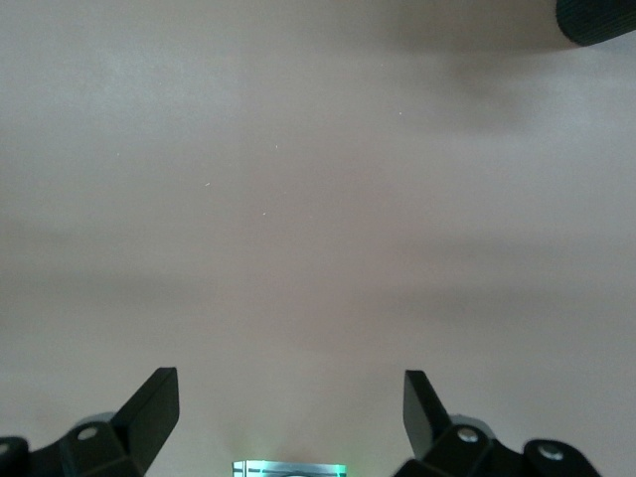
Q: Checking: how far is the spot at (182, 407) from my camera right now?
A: That's 637mm.
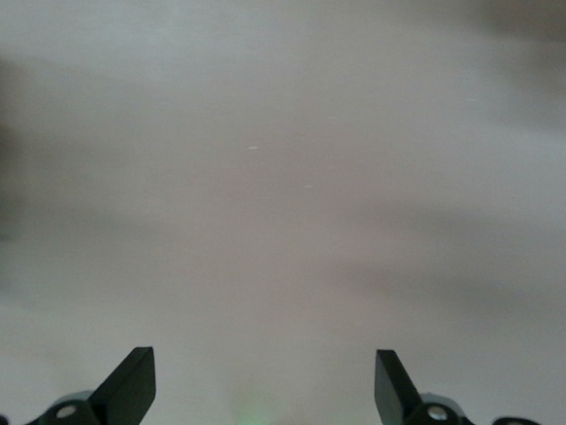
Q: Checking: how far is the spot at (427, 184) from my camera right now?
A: That's 500mm.
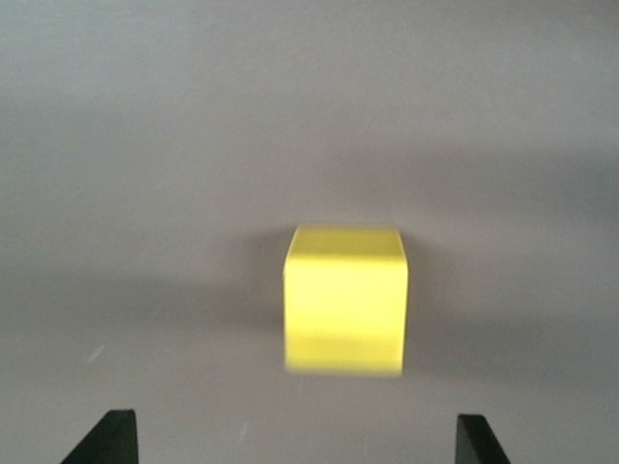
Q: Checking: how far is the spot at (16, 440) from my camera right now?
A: That's 310mm.
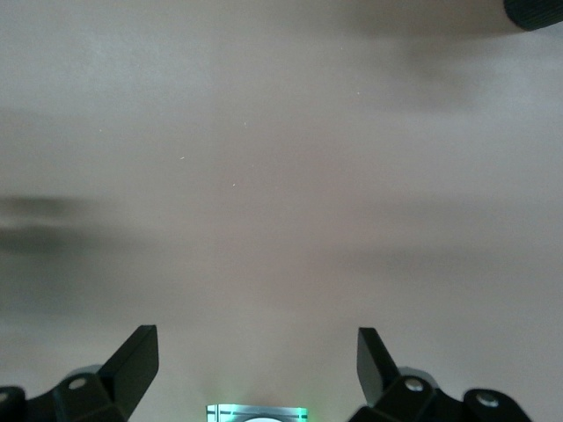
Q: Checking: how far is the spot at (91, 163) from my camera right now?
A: That's 533mm.
